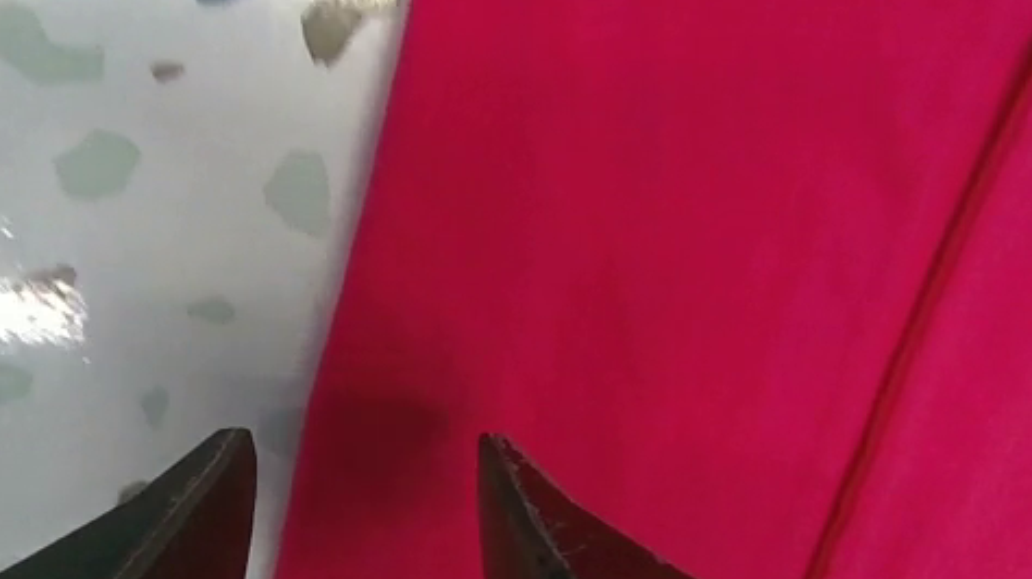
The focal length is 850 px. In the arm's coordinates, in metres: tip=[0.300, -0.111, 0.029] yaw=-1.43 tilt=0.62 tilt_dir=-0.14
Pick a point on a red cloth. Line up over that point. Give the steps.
Red cloth: at (728, 227)
Going straight down, the gripper lands at: (349, 413)
Offset right in the image ≈ 0.076 m
Offset up in the image ≈ 0.036 m
Image right, in the arm's axes = (cos(yaw), sin(yaw)) = (cos(-1.43), sin(-1.43)) = (0.140, -0.990)
Image up, in the arm's axes = (-sin(yaw), cos(yaw)) = (0.990, 0.140)
Move = offset right · image right + offset up · image up = 0.076 · (0.140, -0.990) + 0.036 · (0.990, 0.140) = (0.046, -0.070) m
Target = tip + move = (0.300, -0.111) + (0.046, -0.070) = (0.346, -0.181) m
Length of the move = √(0.046² + (-0.070)²) = 0.084 m
Lined up before the move (within 0.02 m)? 0.084 ≥ 0.02, so no
